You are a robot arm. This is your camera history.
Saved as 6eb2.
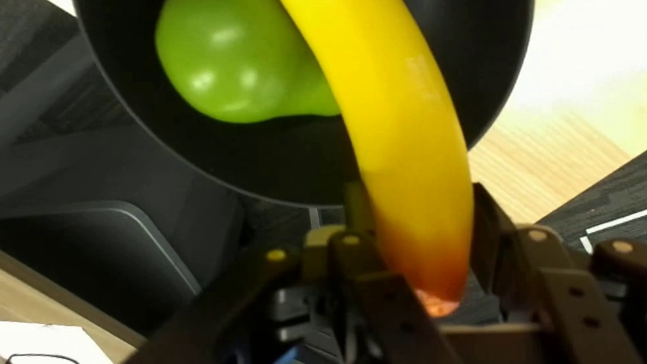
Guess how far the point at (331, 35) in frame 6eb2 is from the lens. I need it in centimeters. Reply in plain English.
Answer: About 15.0 cm.
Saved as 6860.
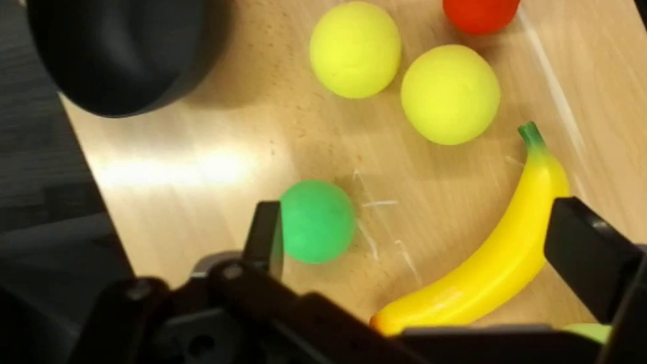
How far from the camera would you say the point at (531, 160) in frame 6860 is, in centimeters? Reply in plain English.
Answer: It's 28.6 cm away.
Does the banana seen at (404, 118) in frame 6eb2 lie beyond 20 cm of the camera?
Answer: No.
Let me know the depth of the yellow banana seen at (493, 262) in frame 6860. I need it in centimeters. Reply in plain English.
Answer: Depth: 29.2 cm.
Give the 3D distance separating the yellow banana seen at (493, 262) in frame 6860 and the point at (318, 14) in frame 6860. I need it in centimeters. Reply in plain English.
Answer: Approximately 21.7 cm.
